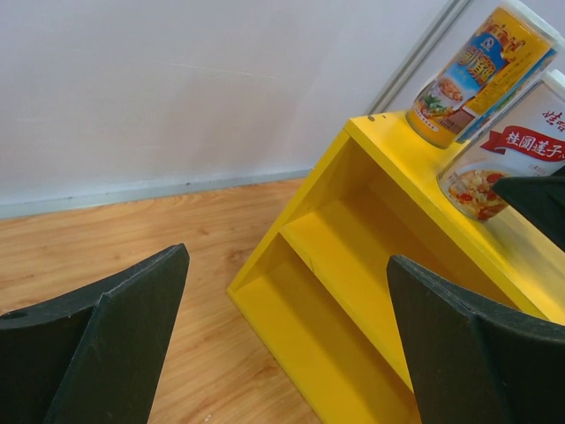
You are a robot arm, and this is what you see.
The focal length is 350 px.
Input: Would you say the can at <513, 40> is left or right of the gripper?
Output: Right
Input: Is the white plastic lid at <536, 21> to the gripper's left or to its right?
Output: Right
